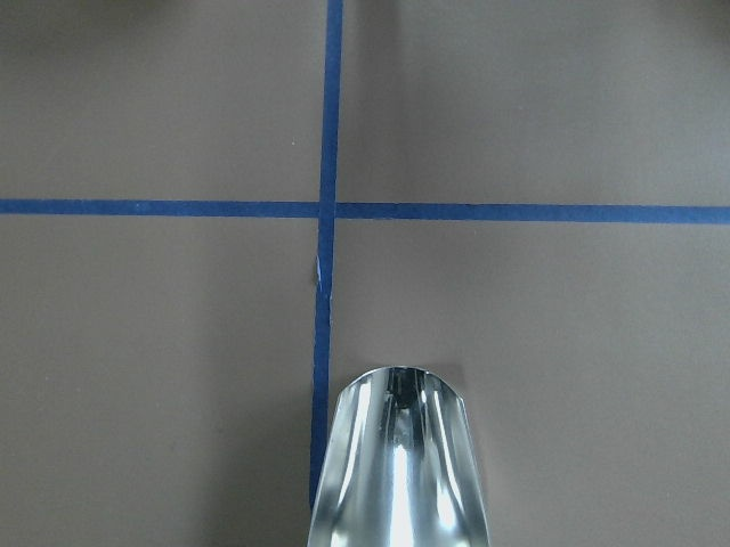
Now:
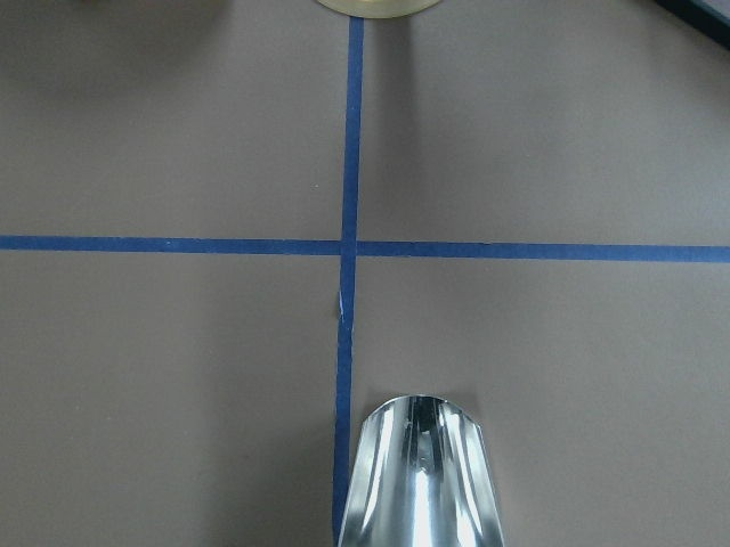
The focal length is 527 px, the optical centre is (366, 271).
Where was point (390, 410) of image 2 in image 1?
[368, 382]
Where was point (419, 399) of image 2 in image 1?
[400, 370]
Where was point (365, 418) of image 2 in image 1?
[342, 390]
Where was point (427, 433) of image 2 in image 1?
[406, 408]
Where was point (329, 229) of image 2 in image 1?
[306, 190]
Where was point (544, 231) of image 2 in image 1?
[537, 191]
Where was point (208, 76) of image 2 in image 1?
[177, 26]
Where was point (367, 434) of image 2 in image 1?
[344, 407]
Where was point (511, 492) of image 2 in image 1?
[497, 469]
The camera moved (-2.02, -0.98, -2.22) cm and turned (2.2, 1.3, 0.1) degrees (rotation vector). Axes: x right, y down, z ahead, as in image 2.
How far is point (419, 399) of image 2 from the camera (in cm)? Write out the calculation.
Match in image 1: (400, 370)
Lens distortion: small
With the camera's turn undone = (400, 370) rotated by (-2.2, -1.3, -0.1) degrees = (388, 391)
Disparity in x = 388 - 419 = -31 px
Pixels from centre = 388 - 366 = 22 px
Depth = (focal length * move right - pixels from centre * move ahead) / disparity = (527 * (-2.02) - 22 * (-2.22)) / (-31) = (-1064.54 - (-48.84)) / (-31) = -1015.7 / (-31) = 32.8 cm
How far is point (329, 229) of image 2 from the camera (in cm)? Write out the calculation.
Match in image 1: (306, 190)
Lens distortion: small
With the camera's turn undone = (306, 190) rotated by (-2.2, -1.3, -0.1) degrees = (294, 211)
Disparity in x = 294 - 329 = -35 px
Pixels from centre = 294 - 366 = -72 px
Depth = (focal length * move right - pixels from centre * move ahead) / disparity = (527 * (-2.02) - (-72) * (-2.22)) / (-35) = (-1064.54 - 159.84) / (-35) = -1224.38 / (-35) = 35.0 cm
